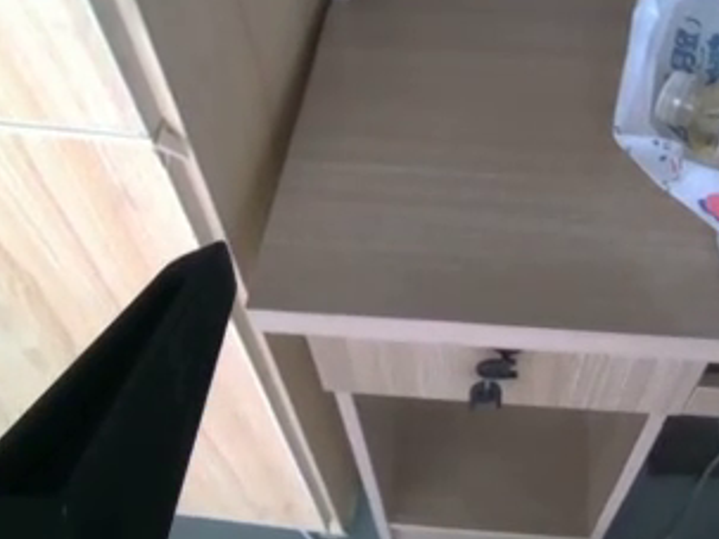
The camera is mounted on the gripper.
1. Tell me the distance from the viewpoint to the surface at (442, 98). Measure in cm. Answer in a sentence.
The surface at (442, 98) lies at roughly 63.5 cm from the camera.
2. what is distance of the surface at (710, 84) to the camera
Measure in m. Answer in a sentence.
The range from the camera to the surface at (710, 84) is 0.560 m.
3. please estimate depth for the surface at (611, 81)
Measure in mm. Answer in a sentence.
The surface at (611, 81) has a depth from the camera of 634 mm.
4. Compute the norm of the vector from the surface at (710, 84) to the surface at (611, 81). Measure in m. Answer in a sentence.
As the crow flies, the surface at (710, 84) to the surface at (611, 81) is 0.092 m.
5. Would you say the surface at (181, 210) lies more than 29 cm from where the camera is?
Yes
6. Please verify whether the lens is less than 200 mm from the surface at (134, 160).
No
